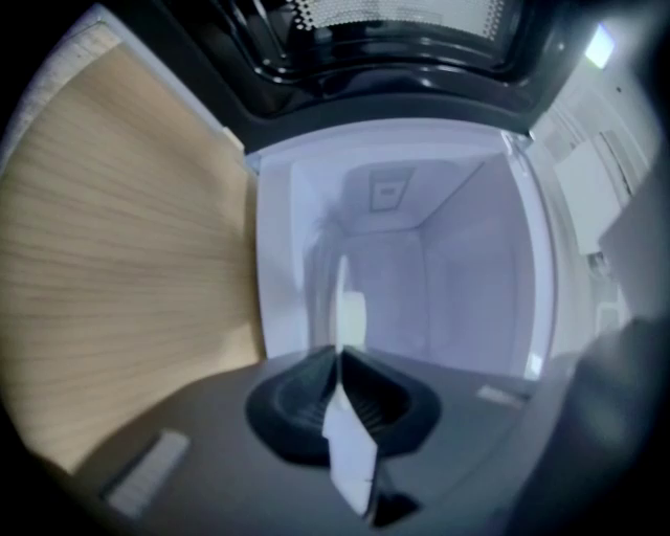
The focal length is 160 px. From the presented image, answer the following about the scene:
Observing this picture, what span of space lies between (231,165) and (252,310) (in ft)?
0.381

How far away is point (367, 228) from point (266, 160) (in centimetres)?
24.7

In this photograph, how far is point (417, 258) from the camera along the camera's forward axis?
31.9 centimetres

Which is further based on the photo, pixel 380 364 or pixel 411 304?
pixel 411 304

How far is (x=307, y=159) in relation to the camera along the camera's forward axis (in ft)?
0.338

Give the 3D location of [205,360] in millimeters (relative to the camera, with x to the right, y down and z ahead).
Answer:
(-74, 53, 67)

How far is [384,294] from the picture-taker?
335 millimetres

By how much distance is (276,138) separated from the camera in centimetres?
8.9

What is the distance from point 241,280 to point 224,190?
6.7 centimetres

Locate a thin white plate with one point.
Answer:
(340, 304)

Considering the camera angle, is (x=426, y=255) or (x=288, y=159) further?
(x=426, y=255)

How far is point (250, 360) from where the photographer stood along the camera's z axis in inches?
4.00

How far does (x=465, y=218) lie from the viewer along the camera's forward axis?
0.154m

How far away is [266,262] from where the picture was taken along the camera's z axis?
101mm

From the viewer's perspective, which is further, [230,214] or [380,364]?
[230,214]

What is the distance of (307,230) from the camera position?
120 mm

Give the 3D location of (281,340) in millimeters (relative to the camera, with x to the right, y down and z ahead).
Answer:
(-37, 49, 98)

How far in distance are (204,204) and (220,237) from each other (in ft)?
0.076
